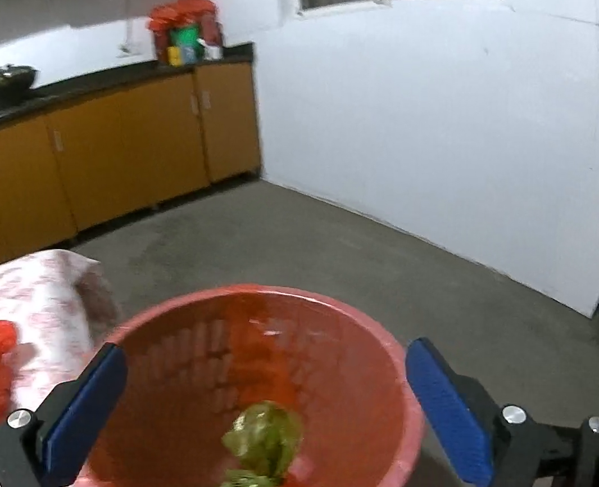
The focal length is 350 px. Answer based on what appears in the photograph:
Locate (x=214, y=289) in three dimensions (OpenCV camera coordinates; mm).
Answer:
(-87, 48, 348)

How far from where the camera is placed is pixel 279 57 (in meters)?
1.61

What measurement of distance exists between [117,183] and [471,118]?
157.5 cm

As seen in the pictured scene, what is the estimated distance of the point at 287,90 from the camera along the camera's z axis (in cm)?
167.2

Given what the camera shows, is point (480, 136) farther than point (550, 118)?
Yes

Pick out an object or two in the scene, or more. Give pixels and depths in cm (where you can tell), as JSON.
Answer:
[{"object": "red basket", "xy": [399, 383]}, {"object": "green bag", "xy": [263, 449], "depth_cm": 28.0}]

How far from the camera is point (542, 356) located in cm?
77.8

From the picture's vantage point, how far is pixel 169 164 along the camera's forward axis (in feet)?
5.53

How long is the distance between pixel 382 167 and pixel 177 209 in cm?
108.8

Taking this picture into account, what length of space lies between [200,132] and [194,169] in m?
0.20

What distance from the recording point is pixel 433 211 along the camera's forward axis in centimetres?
130.8

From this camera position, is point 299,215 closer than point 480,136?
No

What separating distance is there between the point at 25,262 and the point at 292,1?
5.604 feet

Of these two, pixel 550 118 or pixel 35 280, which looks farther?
pixel 550 118

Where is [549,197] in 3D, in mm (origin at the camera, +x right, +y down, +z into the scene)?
(817, -149, 905)

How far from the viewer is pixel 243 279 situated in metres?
1.22

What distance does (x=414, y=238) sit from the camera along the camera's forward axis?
4.640 feet

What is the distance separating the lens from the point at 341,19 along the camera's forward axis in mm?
1256
